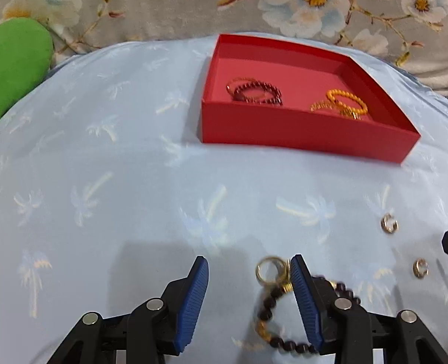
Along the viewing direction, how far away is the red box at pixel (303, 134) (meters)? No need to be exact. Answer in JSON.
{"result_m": 0.20}
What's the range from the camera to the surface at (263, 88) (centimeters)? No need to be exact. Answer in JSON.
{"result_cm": 29}
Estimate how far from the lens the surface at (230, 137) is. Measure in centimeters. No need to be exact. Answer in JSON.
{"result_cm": 21}
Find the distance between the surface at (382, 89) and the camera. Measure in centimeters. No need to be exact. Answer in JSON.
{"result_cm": 25}
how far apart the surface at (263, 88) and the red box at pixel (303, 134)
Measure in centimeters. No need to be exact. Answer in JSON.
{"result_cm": 13}
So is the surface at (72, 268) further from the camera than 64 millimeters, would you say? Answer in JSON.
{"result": true}
